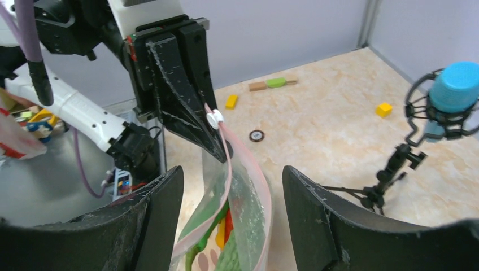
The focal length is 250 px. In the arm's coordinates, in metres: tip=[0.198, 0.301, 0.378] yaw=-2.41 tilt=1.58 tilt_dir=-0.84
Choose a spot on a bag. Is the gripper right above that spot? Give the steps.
Bag: pixel (235, 180)
Where the gripper would land: below the image
Error right in the image ≈ -0.008 m
Error up in the image ≈ 0.039 m
Image right, in the arm's axes = (cos(yaw), sin(yaw)) = (cos(-2.41), sin(-2.41)) = (-0.744, -0.668)
Image up, in the arm's axes = (-sin(yaw), cos(yaw)) = (0.668, -0.744)
Move = error right × image right + error up × image up = -0.008 × (-0.744, -0.668) + 0.039 × (0.668, -0.744) = (0.032, -0.024) m
New position = tip + move = (0.198, 0.301) + (0.032, -0.024) = (0.230, 0.277) m
Distance to move = √(0.032² + (-0.024)²) = 0.040 m
Lined up (within 0.02 m)? 0.040 ≥ 0.02, so no
